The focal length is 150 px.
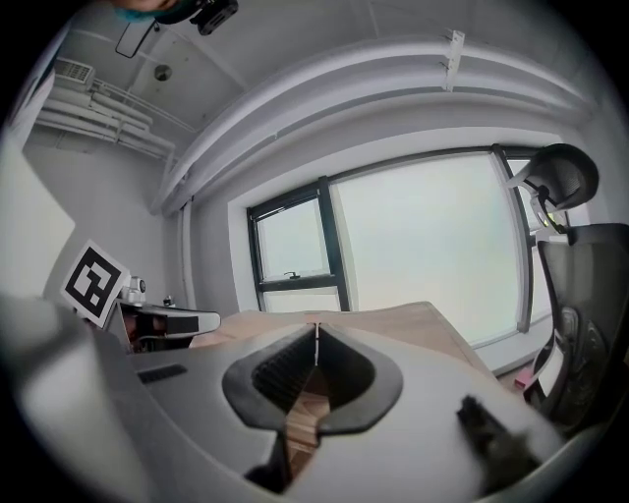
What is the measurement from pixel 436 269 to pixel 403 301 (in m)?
0.368

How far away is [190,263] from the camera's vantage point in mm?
1426

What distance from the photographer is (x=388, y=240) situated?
1132 mm

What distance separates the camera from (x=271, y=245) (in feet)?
5.132

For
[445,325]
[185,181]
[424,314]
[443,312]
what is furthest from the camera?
[185,181]

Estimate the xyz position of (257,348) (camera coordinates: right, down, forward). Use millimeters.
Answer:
(-30, 50, 65)

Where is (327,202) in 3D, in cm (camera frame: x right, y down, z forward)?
(9.8, -40.9, 123.3)

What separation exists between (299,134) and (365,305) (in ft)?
4.940

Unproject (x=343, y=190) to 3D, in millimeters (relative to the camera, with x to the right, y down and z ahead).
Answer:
(247, -550, 1280)

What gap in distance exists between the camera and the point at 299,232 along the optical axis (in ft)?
4.714

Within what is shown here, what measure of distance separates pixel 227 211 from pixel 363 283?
4.855 ft

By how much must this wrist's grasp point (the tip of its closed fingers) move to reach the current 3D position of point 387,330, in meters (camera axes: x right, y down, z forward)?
(0.293, 0.268, 0.413)

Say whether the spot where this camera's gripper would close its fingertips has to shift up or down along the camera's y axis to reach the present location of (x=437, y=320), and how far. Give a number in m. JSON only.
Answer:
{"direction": "down", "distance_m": 0.231}

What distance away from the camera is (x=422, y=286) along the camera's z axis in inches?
40.19

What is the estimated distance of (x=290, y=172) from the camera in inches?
43.48

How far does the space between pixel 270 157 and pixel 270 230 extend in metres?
0.733

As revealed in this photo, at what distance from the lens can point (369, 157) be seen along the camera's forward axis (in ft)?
3.386

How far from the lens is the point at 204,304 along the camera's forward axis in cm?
153.4

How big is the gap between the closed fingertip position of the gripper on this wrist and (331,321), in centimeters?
71.6

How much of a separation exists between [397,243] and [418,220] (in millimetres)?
251

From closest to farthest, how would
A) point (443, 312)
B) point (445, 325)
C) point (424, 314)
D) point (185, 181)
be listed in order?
point (445, 325), point (424, 314), point (443, 312), point (185, 181)

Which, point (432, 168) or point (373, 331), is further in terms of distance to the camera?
point (432, 168)

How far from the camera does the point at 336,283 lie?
1201 mm

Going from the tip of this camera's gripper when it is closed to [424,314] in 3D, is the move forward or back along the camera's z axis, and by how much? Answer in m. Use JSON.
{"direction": "forward", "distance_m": 0.447}

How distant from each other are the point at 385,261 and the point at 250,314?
1.167 meters

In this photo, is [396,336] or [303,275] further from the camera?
[303,275]

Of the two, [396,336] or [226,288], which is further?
[226,288]
